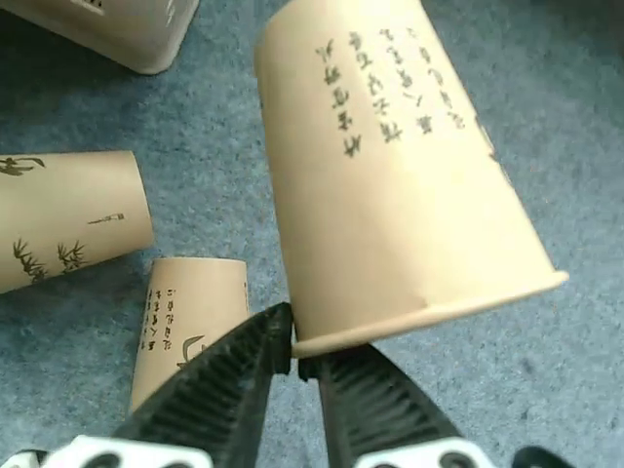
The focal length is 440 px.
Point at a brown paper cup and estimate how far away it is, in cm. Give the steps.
Pixel: (74, 212)
Edges: (72, 154), (76, 268)
Size in pixels = sqrt((76 - 72)**2 + (268 - 154)**2) = 114 px
True size ~ 5.6 cm
Depth = focal length * true size / size in pixels = 440 * 5.6 / 114 = 21.6 cm
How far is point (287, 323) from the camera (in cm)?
12.1
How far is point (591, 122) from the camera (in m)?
0.383
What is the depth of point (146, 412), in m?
0.084
